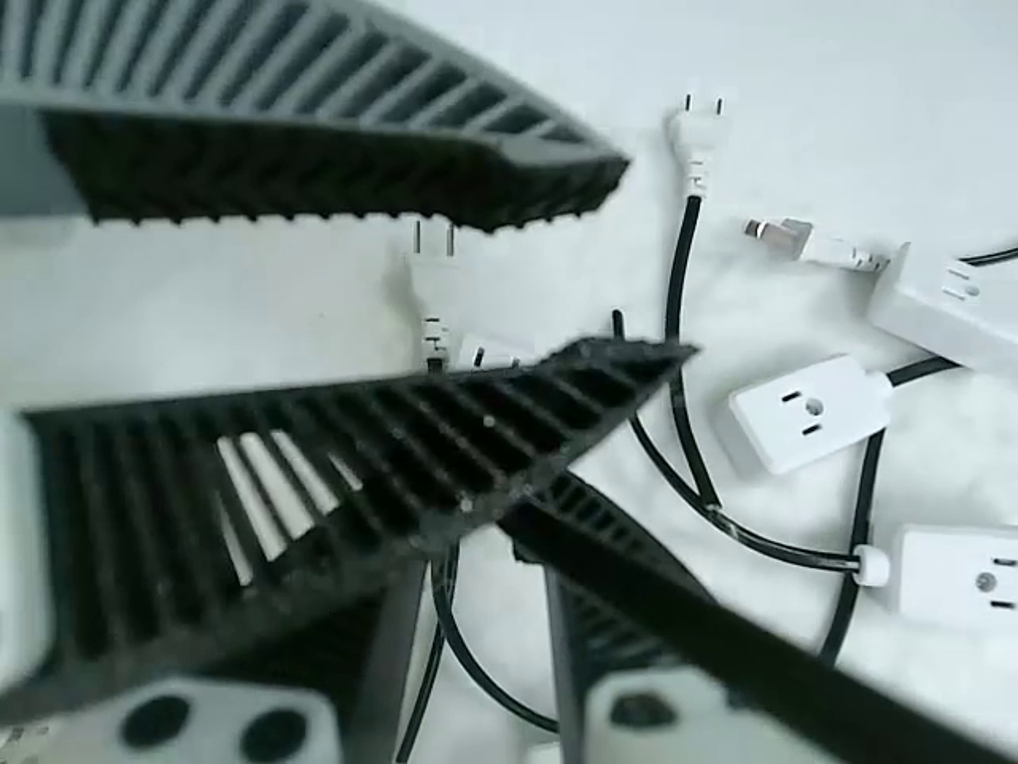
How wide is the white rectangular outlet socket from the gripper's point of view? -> roughly 3 centimetres
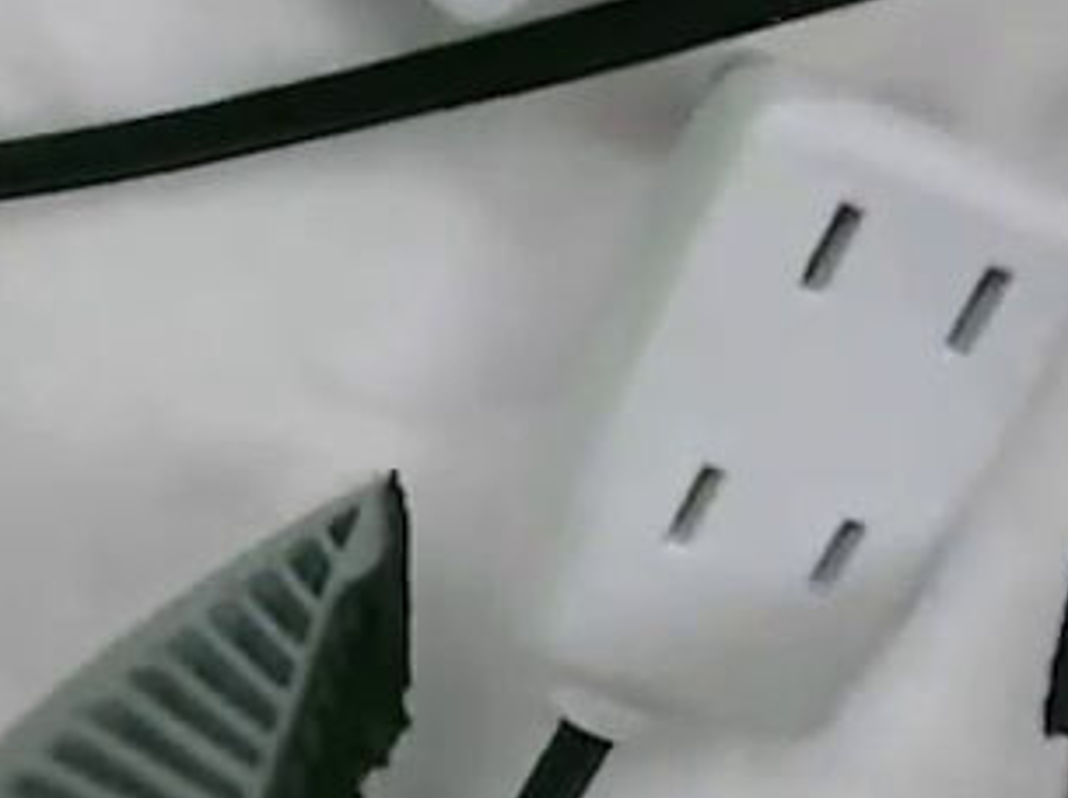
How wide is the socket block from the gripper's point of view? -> roughly 3 centimetres
